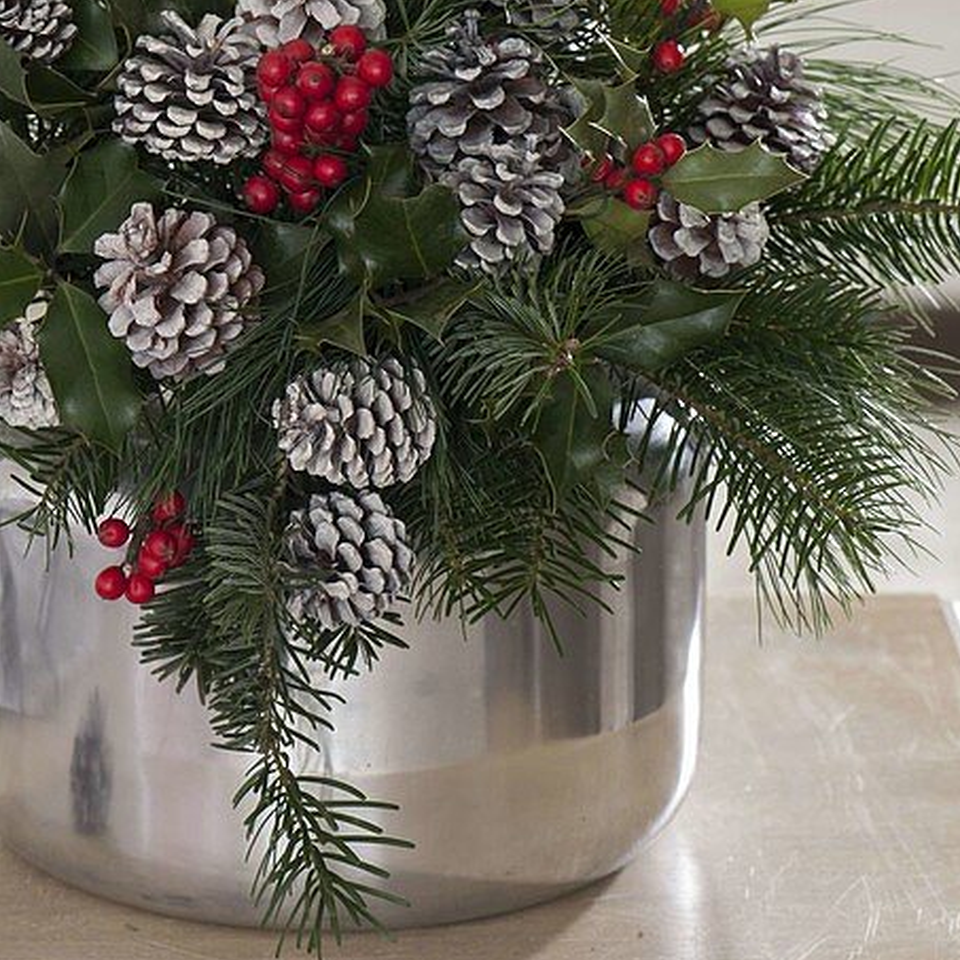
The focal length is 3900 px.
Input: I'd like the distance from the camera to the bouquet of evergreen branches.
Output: That's 1104 millimetres.
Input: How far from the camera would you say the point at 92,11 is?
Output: The depth is 1136 millimetres.
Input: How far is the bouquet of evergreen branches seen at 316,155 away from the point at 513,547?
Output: roughly 128 millimetres
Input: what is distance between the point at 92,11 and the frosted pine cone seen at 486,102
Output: They're about 122 millimetres apart.
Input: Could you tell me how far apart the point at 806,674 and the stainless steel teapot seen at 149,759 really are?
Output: That's roughly 337 millimetres.
